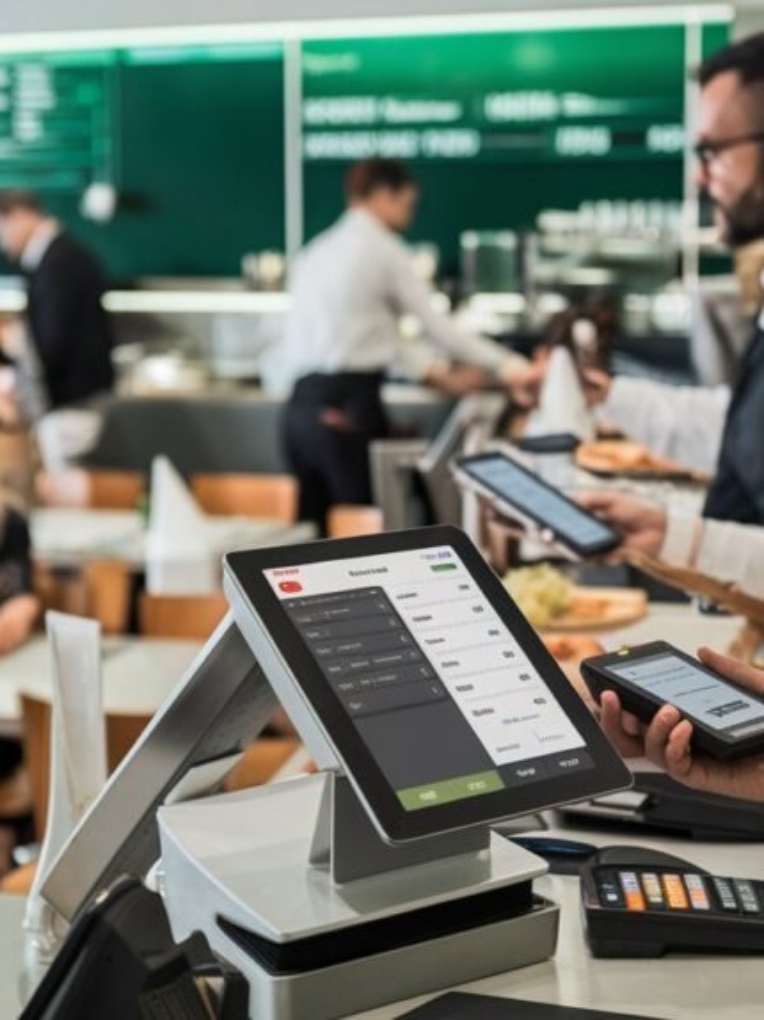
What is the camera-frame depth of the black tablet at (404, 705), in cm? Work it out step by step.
Opposite edges: (227, 556), (627, 786)
True span across the line of sight: about 36.9 cm
Span in pixels = sqrt((627 - 227)^2 + (786 - 556)^2) = 461 px
Focal length: about 1660 px
Distance = focal length * true span / span in pixels = 1660 * 36.9 / 461 = 132.9 cm
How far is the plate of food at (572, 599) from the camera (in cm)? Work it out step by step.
Opposite edges: (512, 598), (647, 598)
True span across the line of sight: about 23.5 cm
Span in pixels = 647 - 512 = 135 px
Distance = focal length * true span / span in pixels = 1660 * 23.5 / 135 = 289.0 cm
